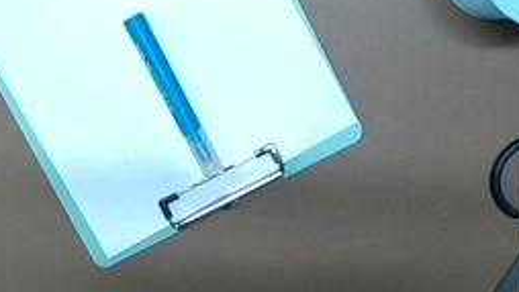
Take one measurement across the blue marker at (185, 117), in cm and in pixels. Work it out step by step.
Actual size ≈ 12.8 cm
Edge pixels: (132, 17), (216, 174)
Size in pixels = √((216 − 132)² + (174 − 17)²) = 178 px
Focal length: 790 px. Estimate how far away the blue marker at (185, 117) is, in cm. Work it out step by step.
Distance from the camera = focal length × actual size / size in pixels = 790 × 12.8 / 178 = 56.8 cm
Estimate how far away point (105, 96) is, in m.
0.576
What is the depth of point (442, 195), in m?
0.580
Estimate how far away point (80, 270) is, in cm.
59.5
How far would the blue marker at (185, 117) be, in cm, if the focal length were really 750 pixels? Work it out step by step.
Distance from the camera = focal length × actual size / size in pixels = 750 × 12.8 / 178 = 53.9 cm
